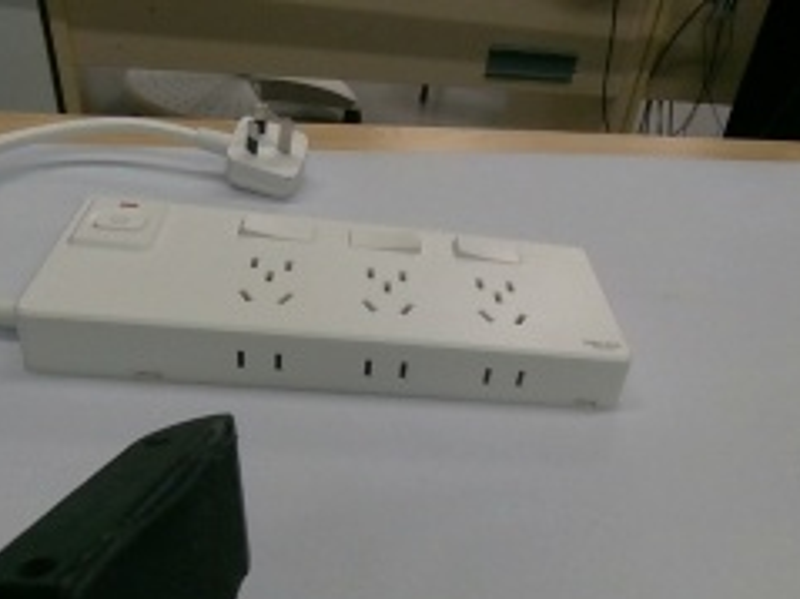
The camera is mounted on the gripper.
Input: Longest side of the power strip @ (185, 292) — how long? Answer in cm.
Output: 21.2 centimeters
